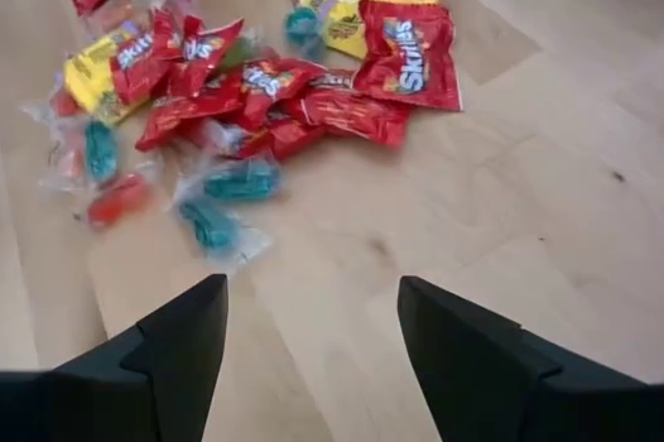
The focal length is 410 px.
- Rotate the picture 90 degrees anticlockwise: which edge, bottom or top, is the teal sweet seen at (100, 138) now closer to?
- bottom
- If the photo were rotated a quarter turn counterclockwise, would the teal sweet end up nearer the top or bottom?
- bottom
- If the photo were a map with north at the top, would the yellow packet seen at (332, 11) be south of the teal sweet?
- no
